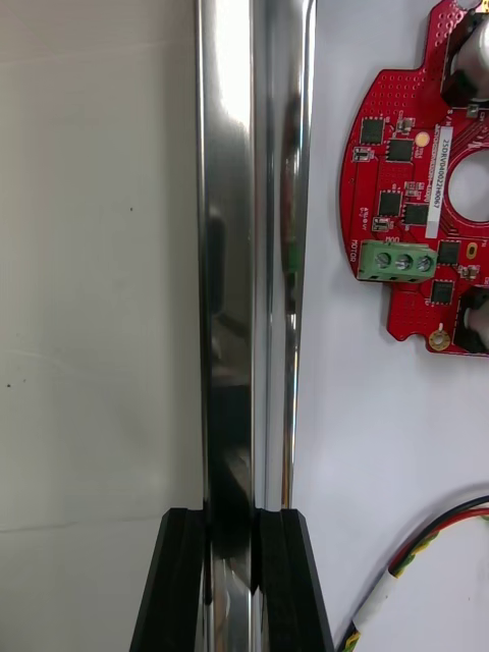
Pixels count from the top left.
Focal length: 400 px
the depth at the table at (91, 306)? Depth: 109 millimeters.
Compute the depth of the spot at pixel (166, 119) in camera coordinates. Roughly 101 millimeters from the viewpoint.
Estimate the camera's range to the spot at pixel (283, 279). Somewhere near 111 millimeters.
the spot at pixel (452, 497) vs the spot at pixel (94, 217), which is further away My answer is the spot at pixel (452, 497).
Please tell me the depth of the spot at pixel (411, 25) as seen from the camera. 99 millimeters.
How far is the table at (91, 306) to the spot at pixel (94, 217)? Approximately 24 millimeters.
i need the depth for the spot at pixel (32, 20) I'd estimate 95 millimeters.
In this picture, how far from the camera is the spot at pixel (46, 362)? 111 millimeters or so.
